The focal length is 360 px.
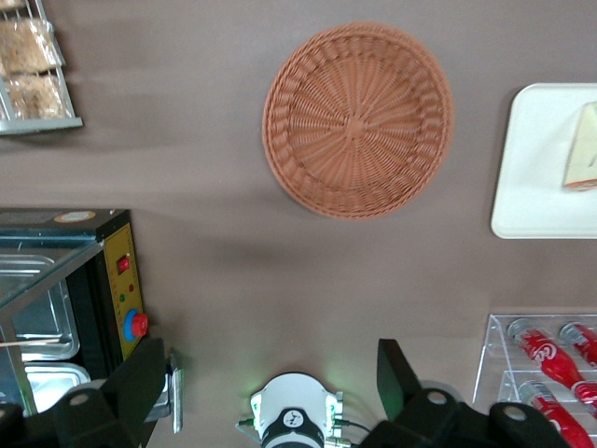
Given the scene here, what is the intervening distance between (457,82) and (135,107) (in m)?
0.533

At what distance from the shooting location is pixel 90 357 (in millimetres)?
621

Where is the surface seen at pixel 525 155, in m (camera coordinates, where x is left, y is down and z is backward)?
(-0.388, -0.127, -0.621)

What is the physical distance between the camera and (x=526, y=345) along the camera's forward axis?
2.237 ft

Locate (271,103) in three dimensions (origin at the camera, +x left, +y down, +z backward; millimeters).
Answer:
(44, -191, -548)

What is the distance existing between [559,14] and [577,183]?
0.277 m

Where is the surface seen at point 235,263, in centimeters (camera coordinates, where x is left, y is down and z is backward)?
(12.6, 6.7, -69.4)

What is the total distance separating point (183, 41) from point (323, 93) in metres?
0.236

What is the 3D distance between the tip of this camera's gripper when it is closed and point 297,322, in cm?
58.8

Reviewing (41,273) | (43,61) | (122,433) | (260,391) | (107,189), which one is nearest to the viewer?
(122,433)

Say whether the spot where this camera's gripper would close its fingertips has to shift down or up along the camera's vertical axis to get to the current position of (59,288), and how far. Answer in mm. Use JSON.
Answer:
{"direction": "down", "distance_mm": 46}

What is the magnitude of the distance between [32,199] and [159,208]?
0.761 feet

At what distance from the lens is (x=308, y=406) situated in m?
0.693

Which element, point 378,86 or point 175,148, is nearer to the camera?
point 378,86

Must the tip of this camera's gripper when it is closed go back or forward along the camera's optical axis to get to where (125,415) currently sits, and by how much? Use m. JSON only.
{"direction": "back", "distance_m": 0.047}

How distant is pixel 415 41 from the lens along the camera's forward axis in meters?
0.515

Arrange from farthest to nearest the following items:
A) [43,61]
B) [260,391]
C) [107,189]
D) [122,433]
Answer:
[260,391] > [107,189] > [43,61] > [122,433]

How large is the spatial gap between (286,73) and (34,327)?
2.026 feet

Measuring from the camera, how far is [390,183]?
61.7cm

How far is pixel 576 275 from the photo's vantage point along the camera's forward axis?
0.696 metres

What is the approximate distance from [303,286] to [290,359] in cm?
17.7

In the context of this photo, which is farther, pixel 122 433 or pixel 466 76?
pixel 466 76

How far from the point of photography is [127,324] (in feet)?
2.144

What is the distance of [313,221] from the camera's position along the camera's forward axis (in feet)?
2.182

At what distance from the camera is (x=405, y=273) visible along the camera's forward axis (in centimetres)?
69.8

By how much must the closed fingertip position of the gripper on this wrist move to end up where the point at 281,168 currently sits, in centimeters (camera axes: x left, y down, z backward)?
(2.0, -15.0, -42.4)
